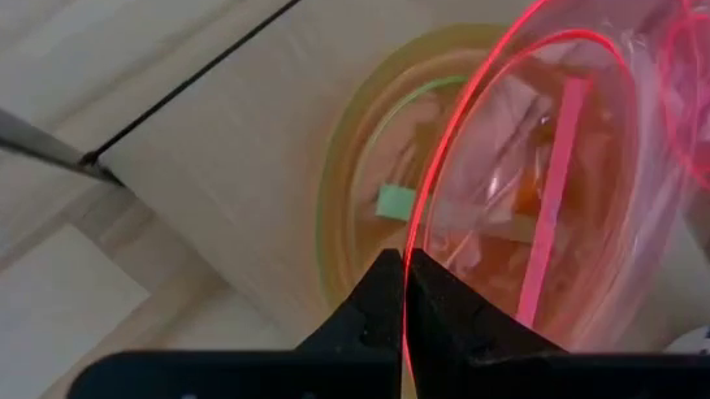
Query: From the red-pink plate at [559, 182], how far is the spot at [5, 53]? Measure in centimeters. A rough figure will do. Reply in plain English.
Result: As the crow flies, the red-pink plate at [559, 182] to the spot at [5, 53] is 21cm.
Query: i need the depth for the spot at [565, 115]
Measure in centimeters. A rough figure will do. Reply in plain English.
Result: The spot at [565, 115] has a depth from the camera of 17cm.
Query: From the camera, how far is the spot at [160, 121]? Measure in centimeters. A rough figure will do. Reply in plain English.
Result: The distance from the camera to the spot at [160, 121] is 12cm.
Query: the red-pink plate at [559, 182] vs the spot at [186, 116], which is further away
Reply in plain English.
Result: Comparing the spot at [186, 116] and the red-pink plate at [559, 182], the more distant object is the red-pink plate at [559, 182].
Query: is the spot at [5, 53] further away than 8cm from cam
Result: Yes
